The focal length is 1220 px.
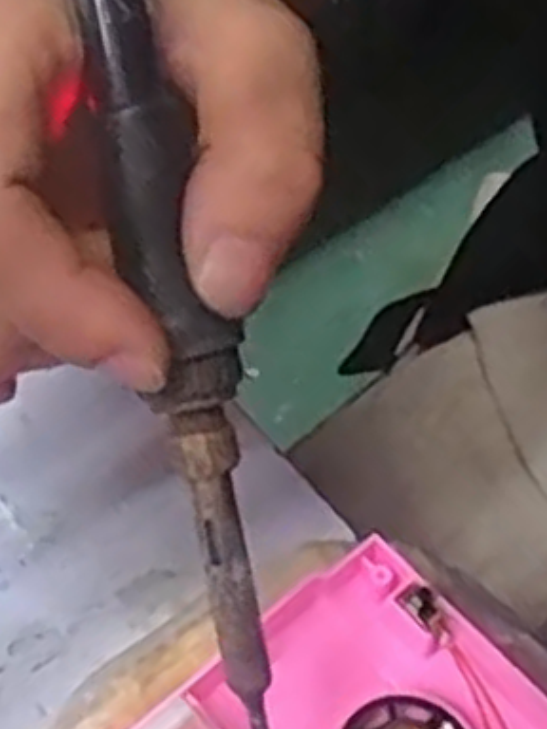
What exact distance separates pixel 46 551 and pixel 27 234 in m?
0.145

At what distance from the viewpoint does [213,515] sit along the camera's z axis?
220 mm

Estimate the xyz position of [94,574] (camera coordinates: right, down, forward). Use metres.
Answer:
(-0.047, 0.054, 0.314)

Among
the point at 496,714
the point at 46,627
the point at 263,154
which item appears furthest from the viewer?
the point at 46,627

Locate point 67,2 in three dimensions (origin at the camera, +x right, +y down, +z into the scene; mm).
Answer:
(-36, -64, 211)

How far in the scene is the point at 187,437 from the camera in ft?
0.713

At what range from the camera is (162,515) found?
324 mm

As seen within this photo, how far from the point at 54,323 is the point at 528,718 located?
131 millimetres

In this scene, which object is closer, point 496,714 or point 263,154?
point 263,154

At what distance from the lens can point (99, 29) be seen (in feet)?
0.685

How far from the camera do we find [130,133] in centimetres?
20.8

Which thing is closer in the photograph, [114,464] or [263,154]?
[263,154]

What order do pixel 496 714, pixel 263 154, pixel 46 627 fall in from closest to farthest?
1. pixel 263 154
2. pixel 496 714
3. pixel 46 627

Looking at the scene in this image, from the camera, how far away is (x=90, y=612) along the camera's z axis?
309 millimetres

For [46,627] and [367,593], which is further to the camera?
[46,627]

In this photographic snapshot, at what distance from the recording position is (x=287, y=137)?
0.670 feet

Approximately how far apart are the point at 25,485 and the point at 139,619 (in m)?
0.051

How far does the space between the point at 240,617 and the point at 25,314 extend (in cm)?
7.0

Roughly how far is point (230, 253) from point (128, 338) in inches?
0.89

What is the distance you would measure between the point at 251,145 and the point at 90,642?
0.152 m

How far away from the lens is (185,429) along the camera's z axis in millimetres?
217

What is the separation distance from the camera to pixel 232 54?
21.5cm

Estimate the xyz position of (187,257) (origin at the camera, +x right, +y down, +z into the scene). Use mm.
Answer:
(-15, -18, 207)
